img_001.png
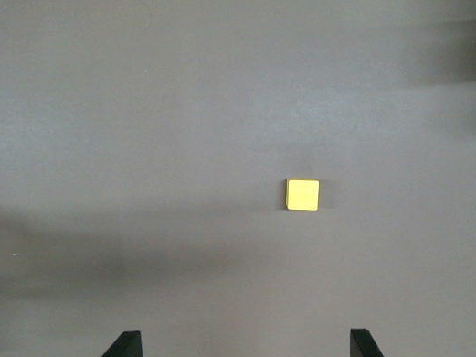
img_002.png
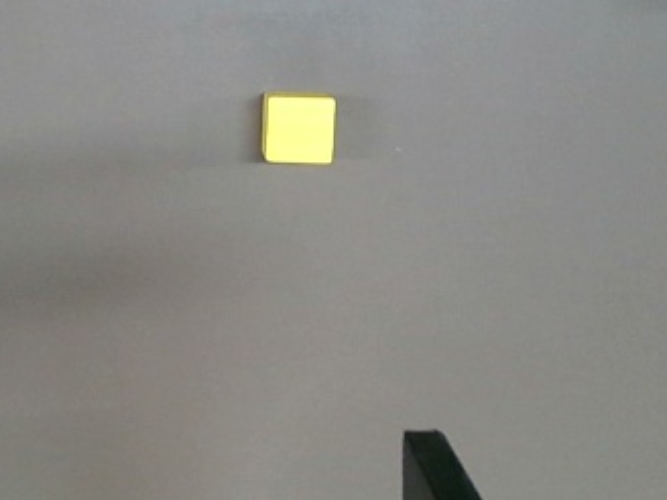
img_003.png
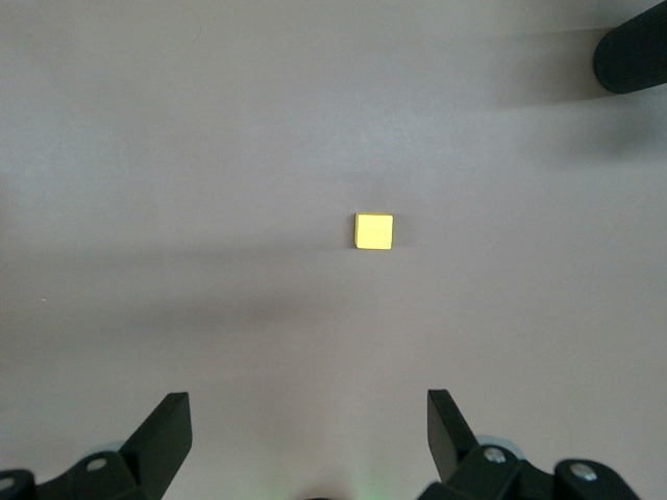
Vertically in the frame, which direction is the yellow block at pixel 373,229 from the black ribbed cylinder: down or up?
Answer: down
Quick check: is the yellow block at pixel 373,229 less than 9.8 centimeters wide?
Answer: yep
